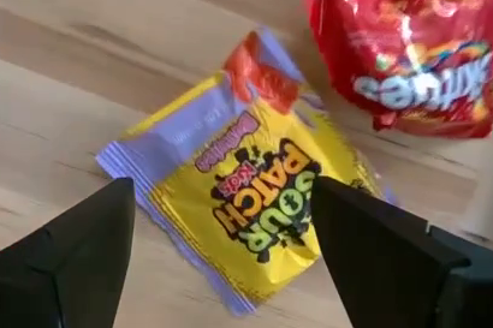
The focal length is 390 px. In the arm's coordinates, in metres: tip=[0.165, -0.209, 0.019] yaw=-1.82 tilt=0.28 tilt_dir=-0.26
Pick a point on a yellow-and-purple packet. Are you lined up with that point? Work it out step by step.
Yellow-and-purple packet: at (225, 157)
Going straight down, the gripper lands at: (222, 174)
Offset right in the picture ≈ 0.000 m
Offset up in the picture ≈ 0.006 m
Picture right, in the arm's axes = (cos(yaw), sin(yaw)) = (cos(-1.82), sin(-1.82)) = (-0.247, -0.969)
Picture up, in the arm's axes = (-sin(yaw), cos(yaw)) = (0.969, -0.247)
Move = offset right × picture right + offset up × picture up = 0.000 × (-0.247, -0.969) + 0.006 × (0.969, -0.247) = (0.006, -0.001) m
New position = tip + move = (0.165, -0.209) + (0.006, -0.001) = (0.171, -0.210) m
Distance to move = √(0.006² + (-0.001)²) = 0.006 m
Lined up (within 0.02 m)? 0.006 < 0.02, so yes
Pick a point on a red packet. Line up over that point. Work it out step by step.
Red packet: at (417, 24)
Going straight down, the gripper lands at: (222, 174)
Offset right in the picture ≈ 0.059 m
Offset up in the picture ≈ 0.050 m
Picture right, in the arm's axes = (cos(yaw), sin(yaw)) = (cos(-1.82), sin(-1.82)) = (-0.247, -0.969)
Picture up, in the arm's axes = (-sin(yaw), cos(yaw)) = (0.969, -0.247)
Move = offset right × picture right + offset up × picture up = 0.059 × (-0.247, -0.969) + 0.050 × (0.969, -0.247) = (0.034, -0.070) m
New position = tip + move = (0.165, -0.209) + (0.034, -0.070) = (0.199, -0.279) m
Distance to move = √(0.034² + (-0.070)²) = 0.078 m
Lined up to begin with (within 0.02 m)? 0.078 ≥ 0.02, so no
